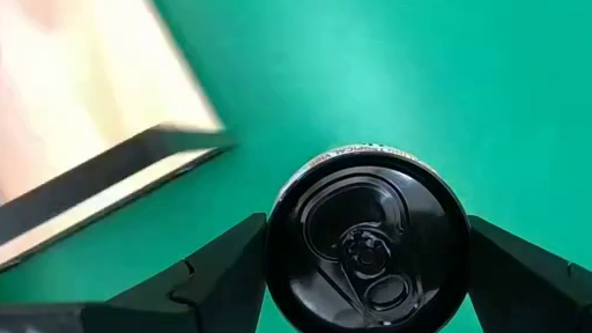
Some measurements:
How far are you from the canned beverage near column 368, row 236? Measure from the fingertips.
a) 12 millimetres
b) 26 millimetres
a
